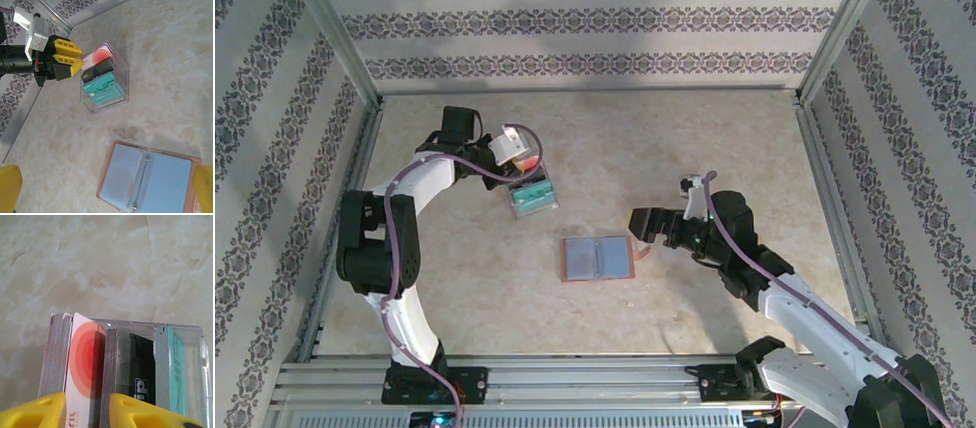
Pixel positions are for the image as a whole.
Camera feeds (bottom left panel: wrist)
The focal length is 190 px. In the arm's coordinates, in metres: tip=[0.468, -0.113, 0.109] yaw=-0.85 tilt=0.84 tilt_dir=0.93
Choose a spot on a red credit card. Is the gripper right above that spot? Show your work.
Red credit card: pixel (82, 361)
Going straight down, the gripper lands at: (99, 403)
Offset right in the picture ≈ -0.009 m
Offset up in the picture ≈ 0.026 m
Picture right, in the arm's axes = (cos(yaw), sin(yaw)) = (cos(-0.85), sin(-0.85)) = (0.660, -0.751)
Picture up, in the arm's axes = (-sin(yaw), cos(yaw)) = (0.751, 0.660)
Move = offset right · picture right + offset up · picture up = -0.009 · (0.660, -0.751) + 0.026 · (0.751, 0.660) = (0.014, 0.024) m
Target = tip + move = (0.468, -0.113) + (0.014, 0.024) = (0.482, -0.089) m
Length of the move = √(0.014² + 0.024²) = 0.028 m
Lined up (within 0.02 m)? 0.028 ≥ 0.02, so no
